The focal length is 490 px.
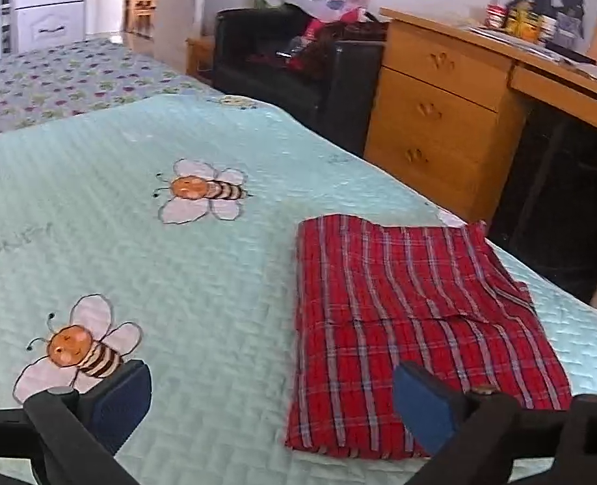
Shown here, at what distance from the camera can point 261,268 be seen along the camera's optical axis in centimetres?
50.5

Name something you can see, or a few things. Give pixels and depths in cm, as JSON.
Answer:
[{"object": "bed", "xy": [17, 225], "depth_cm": 49.1}]

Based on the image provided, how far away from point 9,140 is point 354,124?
1.612 metres

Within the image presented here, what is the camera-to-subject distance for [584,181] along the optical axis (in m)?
1.483

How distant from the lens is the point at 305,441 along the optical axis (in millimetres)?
330

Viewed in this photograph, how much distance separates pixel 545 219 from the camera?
1.622m

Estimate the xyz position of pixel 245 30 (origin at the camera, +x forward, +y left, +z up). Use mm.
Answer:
(2392, 268, 1121)

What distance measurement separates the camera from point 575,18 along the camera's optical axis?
5.895 ft

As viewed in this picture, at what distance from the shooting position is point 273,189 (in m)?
0.644

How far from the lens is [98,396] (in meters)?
0.098

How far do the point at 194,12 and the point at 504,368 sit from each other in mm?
2990

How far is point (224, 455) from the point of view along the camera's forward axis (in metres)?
0.322

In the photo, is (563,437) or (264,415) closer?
(563,437)

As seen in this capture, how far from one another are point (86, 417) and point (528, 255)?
6.155 ft

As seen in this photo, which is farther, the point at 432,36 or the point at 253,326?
the point at 432,36

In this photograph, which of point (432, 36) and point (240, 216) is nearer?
point (240, 216)

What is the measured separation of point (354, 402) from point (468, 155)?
4.927 ft

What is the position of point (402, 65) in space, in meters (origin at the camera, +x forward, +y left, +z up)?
(1.799, -0.414, 0.695)
